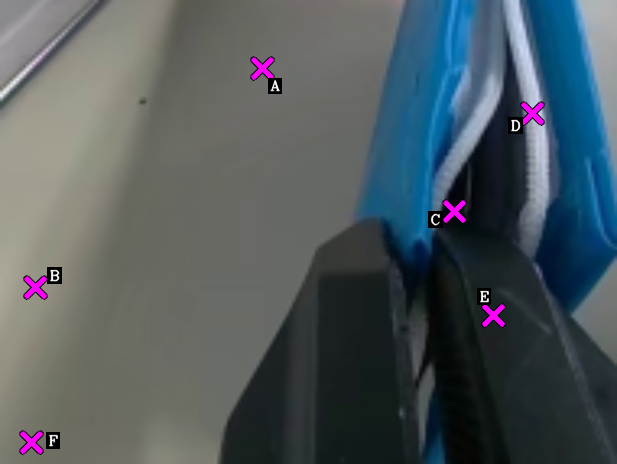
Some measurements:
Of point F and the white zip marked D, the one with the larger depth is point F.
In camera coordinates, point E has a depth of 0.072 m.
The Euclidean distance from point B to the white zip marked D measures 0.103 m.
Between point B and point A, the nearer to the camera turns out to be point B.
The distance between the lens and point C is 0.104 m.
